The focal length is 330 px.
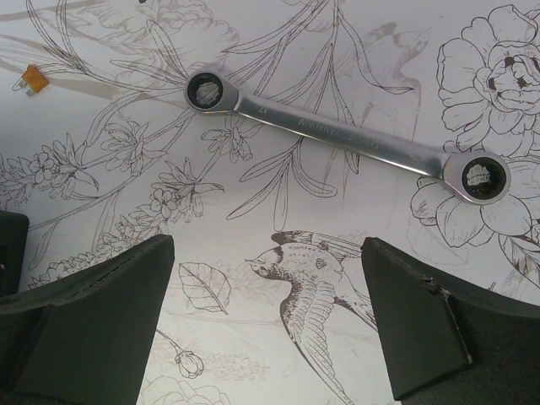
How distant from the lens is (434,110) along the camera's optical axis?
0.762 feet

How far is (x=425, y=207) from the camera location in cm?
23.3

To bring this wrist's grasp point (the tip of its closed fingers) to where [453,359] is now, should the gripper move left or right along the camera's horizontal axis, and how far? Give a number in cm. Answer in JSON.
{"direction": "right", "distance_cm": 4.8}

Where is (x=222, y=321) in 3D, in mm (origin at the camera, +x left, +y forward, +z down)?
(37, 244, 87)

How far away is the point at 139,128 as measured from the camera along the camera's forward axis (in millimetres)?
249

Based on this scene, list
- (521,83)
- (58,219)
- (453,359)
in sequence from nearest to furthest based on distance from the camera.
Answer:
(453,359)
(521,83)
(58,219)

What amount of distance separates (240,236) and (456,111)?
0.581 ft

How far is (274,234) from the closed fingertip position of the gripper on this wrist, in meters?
0.093

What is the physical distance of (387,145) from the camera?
0.750ft

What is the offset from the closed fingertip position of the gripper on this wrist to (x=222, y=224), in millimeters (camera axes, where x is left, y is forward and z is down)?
(31, 95, -3)

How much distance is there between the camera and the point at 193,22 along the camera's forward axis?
0.808 feet

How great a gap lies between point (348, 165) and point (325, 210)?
0.036m

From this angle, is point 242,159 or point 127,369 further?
point 242,159

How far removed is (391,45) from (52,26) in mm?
258

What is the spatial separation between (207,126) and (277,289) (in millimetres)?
130

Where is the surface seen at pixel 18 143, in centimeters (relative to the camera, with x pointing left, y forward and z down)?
(20.0, 25.7, -4.7)

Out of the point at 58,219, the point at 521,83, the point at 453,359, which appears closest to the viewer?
the point at 453,359

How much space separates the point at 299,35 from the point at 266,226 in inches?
5.58

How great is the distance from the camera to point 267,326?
242 mm

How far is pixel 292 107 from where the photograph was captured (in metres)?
0.236

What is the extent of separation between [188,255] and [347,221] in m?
0.119

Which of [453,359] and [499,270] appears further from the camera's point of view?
[499,270]

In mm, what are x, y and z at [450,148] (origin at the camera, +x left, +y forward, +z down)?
(-125, 231, -39)

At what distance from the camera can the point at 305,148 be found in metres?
0.239

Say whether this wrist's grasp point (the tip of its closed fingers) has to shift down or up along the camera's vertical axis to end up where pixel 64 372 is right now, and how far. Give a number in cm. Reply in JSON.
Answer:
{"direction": "down", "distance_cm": 1.9}

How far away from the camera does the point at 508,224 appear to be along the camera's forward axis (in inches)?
8.98

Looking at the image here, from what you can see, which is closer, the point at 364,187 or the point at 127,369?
the point at 127,369
